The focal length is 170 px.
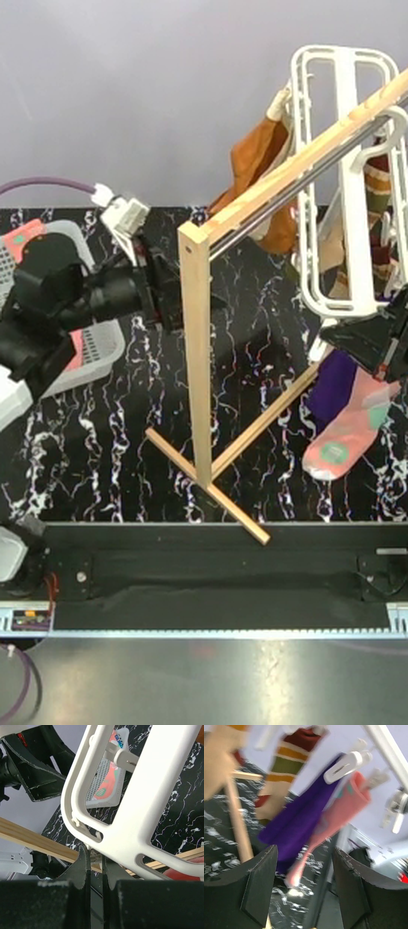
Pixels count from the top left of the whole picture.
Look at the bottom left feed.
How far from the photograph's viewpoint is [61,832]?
791 millimetres

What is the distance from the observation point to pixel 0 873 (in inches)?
32.95

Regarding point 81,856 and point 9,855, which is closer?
point 81,856

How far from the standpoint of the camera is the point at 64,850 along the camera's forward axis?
30.0 centimetres

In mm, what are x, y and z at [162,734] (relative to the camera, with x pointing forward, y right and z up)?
(90, 33, 50)

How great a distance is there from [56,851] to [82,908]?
0.752 ft

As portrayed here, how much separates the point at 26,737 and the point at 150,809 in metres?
0.253

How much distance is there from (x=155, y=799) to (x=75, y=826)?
60 mm

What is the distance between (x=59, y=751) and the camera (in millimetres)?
284

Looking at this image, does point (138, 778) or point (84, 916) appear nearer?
point (84, 916)

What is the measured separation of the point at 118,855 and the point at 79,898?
58 millimetres

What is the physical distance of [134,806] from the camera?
99mm

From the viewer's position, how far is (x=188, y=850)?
0.467 meters

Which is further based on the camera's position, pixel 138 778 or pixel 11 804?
pixel 11 804

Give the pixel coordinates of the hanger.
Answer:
[150, 793]

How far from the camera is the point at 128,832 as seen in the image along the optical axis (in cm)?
10.3

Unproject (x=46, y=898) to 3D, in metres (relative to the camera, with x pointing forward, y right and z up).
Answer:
(0.032, -0.011, -0.014)

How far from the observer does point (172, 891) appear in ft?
0.108
